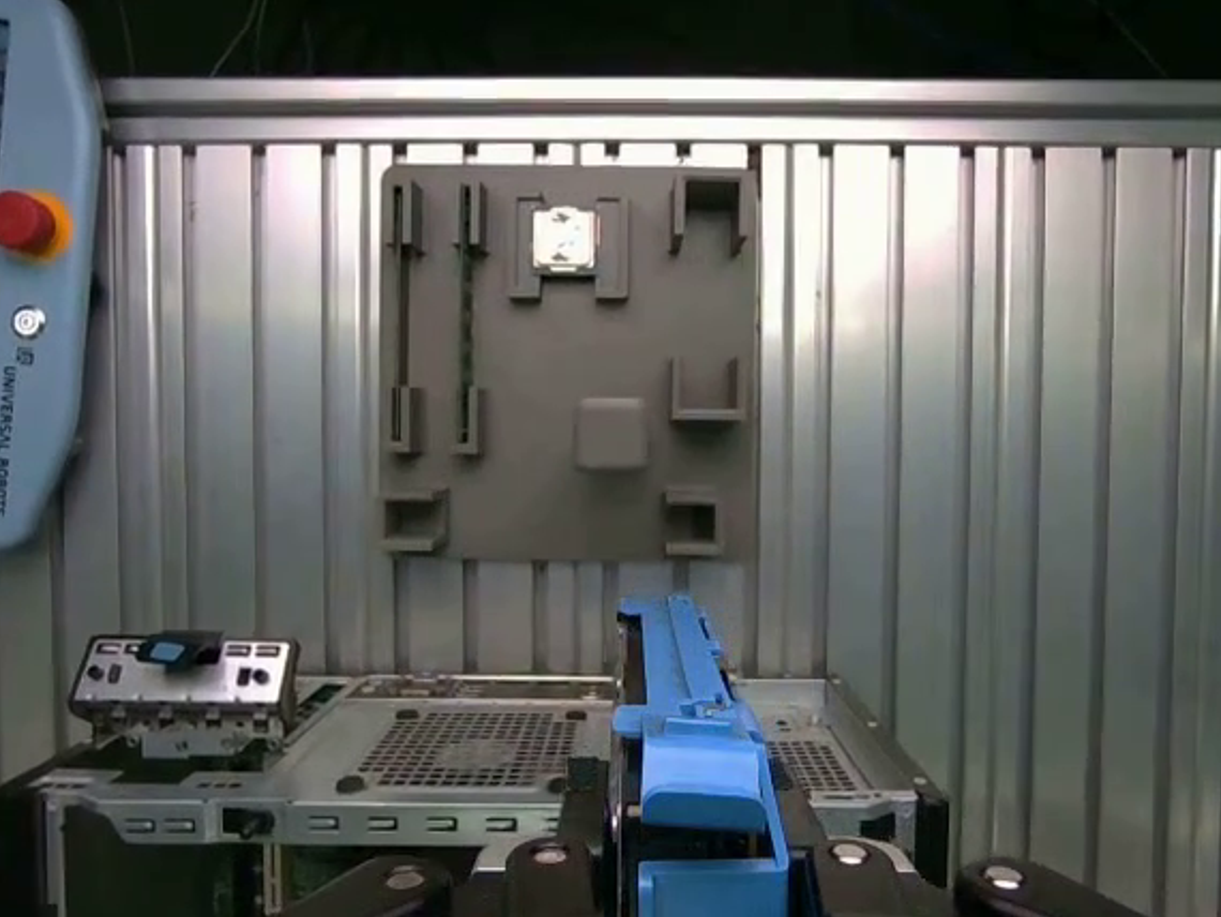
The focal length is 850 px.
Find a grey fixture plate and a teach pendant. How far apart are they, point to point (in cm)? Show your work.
Grey fixture plate: pixel (570, 352), depth ≈ 46.7 cm
Teach pendant: pixel (5, 268), depth ≈ 43.9 cm
Gap in the image plane ≈ 29.8 cm
Depth gap = 46.7 - 43.9 = 2.8 cm
Total distance = sqrt(gap in the image plane^2 + depth gap^2) = sqrt(29.8^2 + 2.8^2) = 29.9 cm
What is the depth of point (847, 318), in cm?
47.6
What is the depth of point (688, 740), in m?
0.130
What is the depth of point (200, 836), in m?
0.310
